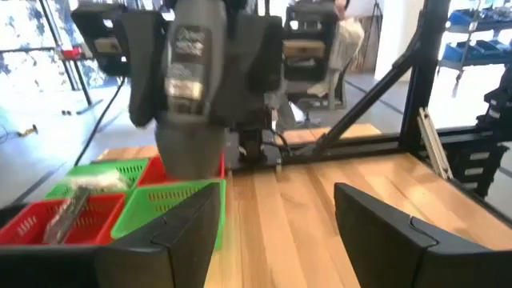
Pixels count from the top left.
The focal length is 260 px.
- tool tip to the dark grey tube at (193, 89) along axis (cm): 5.4
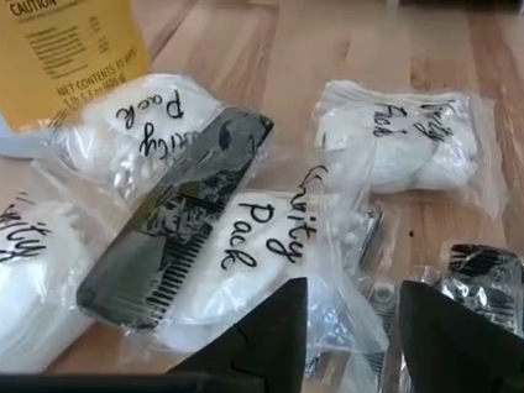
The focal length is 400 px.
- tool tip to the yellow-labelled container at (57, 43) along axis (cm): 10.4
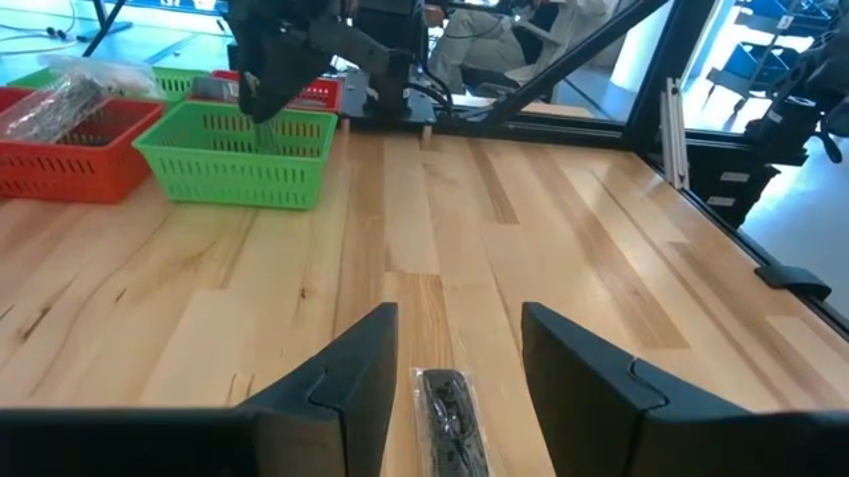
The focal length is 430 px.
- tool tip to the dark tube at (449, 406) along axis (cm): 10.2
